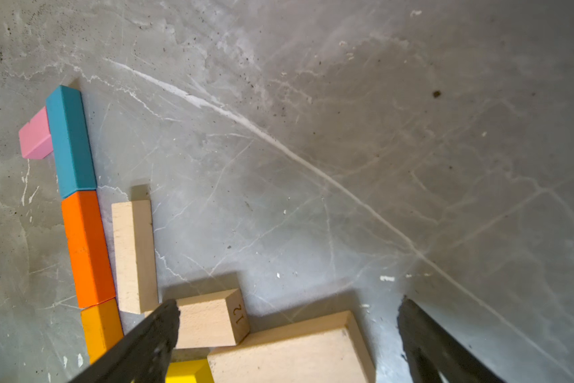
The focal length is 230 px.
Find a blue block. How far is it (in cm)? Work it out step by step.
Location: (66, 115)
Opposite edges: (60, 85), (78, 190)
Size in pixels = √((78 − 60)² + (190 − 85)²) = 107 px
True size ≈ 9.2 cm
Distance from the camera = focal length × true size / size in pixels = 230 × 9.2 / 107 = 19.8 cm
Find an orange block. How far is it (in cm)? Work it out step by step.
Location: (81, 212)
Opposite edges: (69, 251), (106, 245)
Size in pixels = √((106 − 69)² + (251 − 245)²) = 37 px
True size ≈ 3.2 cm
Distance from the camera = focal length × true size / size in pixels = 230 × 3.2 / 37 = 19.9 cm
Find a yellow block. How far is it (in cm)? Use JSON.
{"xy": [193, 368], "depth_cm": 14.8}
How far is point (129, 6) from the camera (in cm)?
18.6
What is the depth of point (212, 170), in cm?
15.2
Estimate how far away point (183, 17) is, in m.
0.16
